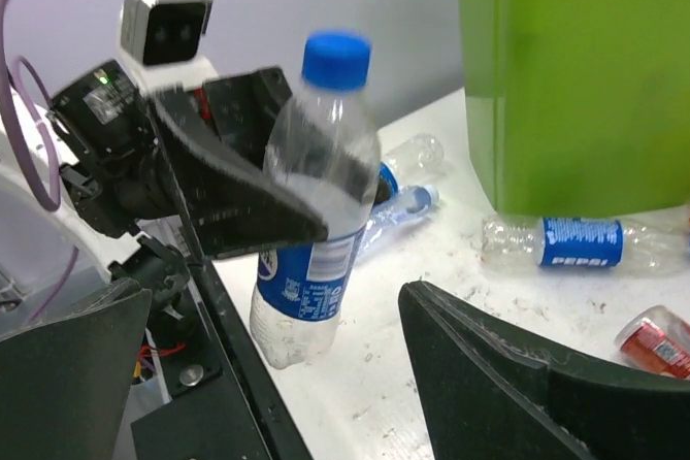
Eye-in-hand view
gripper opening for the blue label at (584, 241) (centimeters) ... 5.1
the bottle at (322, 161) vs the blue label at (584, 241) farther ... blue label
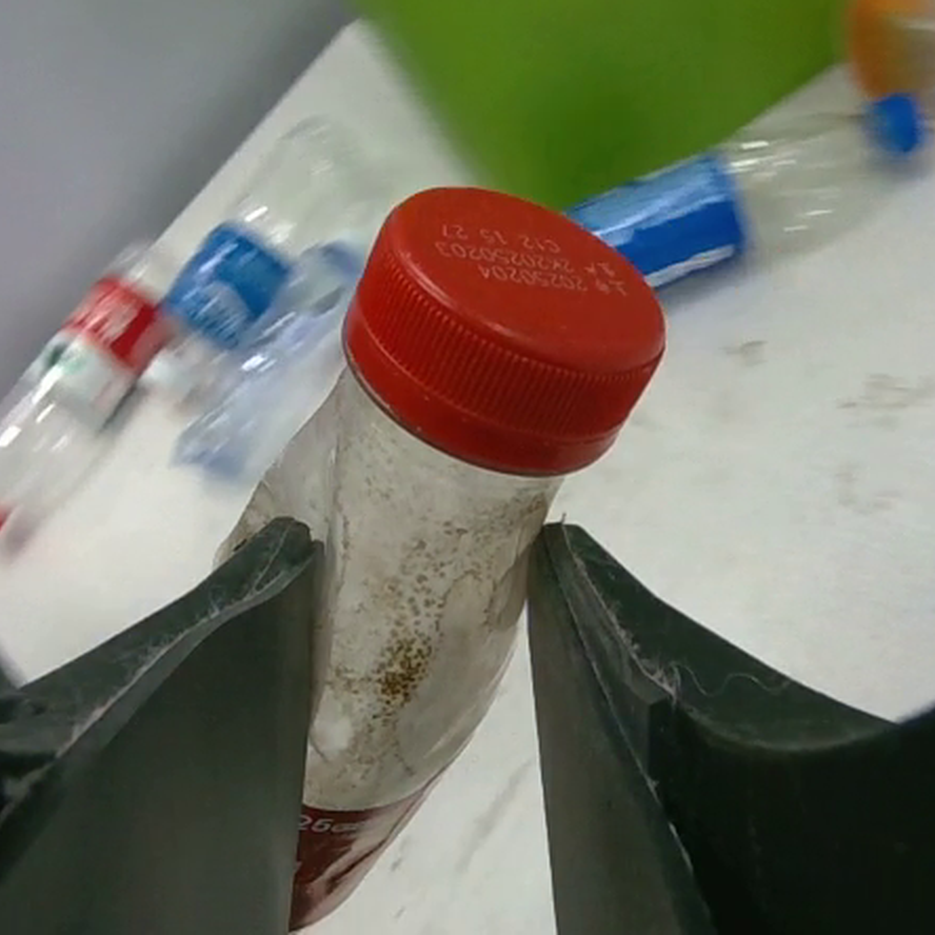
the bottle at (761, 196) vs the red cap at (506, 323) farther ... bottle
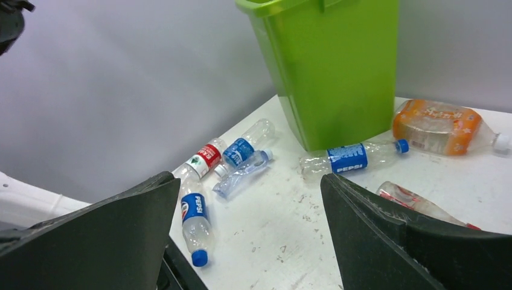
the dark red label at (208, 152) vs the bottle at (443, 128) farther ... dark red label
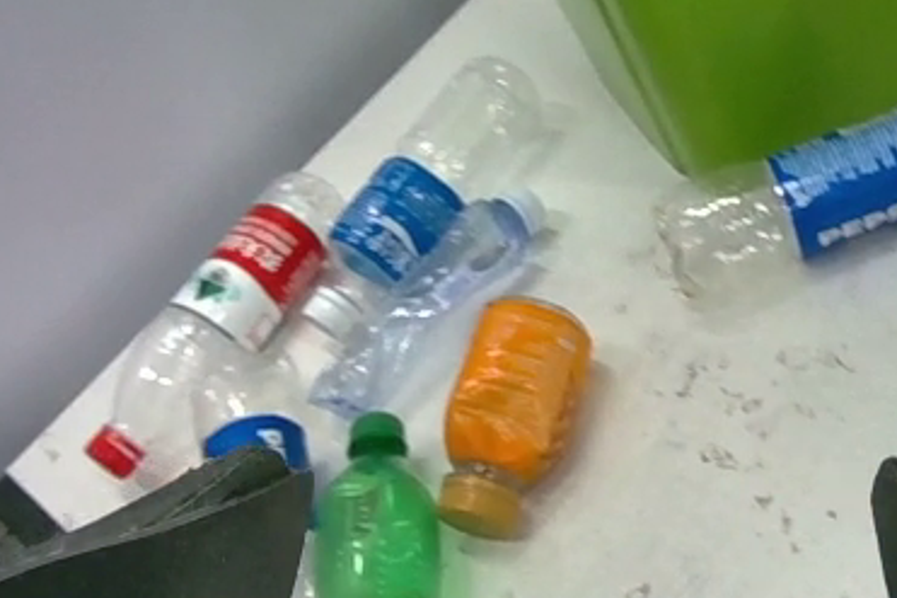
the blue-labelled bottle at (460, 151) vs the orange bottle at (525, 369) farther ... blue-labelled bottle
